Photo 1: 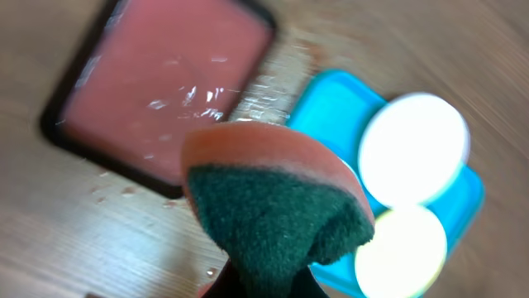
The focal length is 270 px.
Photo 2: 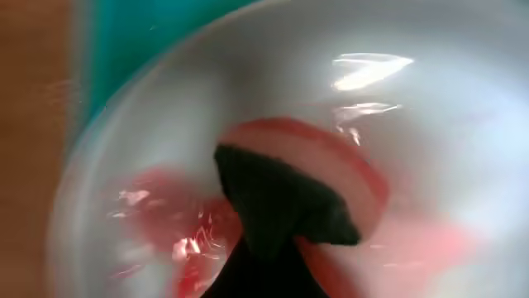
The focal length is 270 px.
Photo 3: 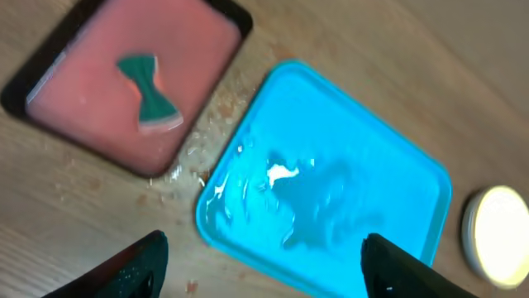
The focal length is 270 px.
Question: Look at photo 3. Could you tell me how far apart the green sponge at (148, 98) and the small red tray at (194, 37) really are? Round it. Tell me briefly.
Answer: 11cm

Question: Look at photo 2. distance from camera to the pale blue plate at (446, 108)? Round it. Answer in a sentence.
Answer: It's about 9cm away.

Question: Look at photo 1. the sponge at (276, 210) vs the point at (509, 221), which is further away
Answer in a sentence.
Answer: The point at (509, 221) is the farther one.

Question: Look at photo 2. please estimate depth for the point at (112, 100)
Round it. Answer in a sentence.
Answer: It's roughly 10cm from the lens.

